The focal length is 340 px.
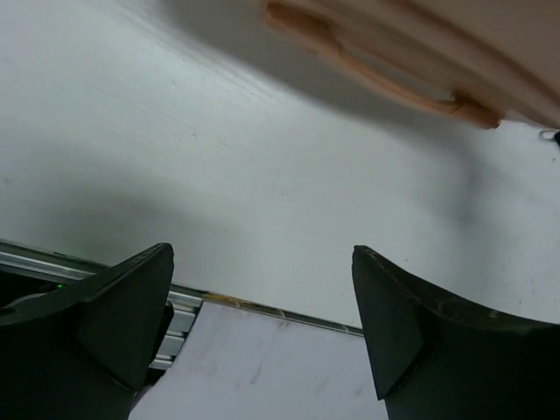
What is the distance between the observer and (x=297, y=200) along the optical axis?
330mm

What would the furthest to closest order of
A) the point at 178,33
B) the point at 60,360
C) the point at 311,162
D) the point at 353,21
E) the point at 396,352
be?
the point at 311,162, the point at 178,33, the point at 353,21, the point at 396,352, the point at 60,360

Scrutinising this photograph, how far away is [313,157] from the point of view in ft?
1.053

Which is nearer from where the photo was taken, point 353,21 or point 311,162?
point 353,21

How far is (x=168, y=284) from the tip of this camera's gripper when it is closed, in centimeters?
4.1

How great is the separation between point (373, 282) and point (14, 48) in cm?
26.7

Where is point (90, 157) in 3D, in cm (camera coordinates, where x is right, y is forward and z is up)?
(-14.0, 26.1, 4.2)

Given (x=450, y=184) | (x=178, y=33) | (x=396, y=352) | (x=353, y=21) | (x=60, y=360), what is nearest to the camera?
(x=60, y=360)

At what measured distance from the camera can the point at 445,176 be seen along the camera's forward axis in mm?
380

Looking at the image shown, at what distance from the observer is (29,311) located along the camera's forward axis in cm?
7.6

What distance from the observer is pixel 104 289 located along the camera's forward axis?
9.3 centimetres

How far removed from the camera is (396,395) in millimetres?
96

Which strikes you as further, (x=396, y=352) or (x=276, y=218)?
(x=276, y=218)

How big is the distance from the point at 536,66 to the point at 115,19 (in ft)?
0.855

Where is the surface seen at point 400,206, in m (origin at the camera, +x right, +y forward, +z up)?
(0.139, 0.374, 0.007)

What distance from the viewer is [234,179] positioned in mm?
304

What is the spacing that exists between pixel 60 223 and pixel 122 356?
211mm

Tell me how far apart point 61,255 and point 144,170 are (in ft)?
0.323

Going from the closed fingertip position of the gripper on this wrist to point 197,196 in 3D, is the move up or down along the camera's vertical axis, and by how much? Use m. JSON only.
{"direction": "up", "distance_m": 0.031}

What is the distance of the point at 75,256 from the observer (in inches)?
11.12

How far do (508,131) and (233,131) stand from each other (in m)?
0.319

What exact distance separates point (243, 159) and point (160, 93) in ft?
0.278

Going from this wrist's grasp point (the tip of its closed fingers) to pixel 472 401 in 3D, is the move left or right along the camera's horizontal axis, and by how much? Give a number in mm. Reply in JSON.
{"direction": "right", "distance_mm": 43}

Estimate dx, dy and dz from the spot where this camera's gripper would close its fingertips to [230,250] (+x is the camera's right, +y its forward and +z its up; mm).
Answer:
(-35, 177, -19)

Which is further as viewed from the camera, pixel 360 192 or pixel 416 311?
pixel 360 192

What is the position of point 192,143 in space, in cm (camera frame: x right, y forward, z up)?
(-6.6, 28.2, 5.8)

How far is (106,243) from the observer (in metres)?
0.287
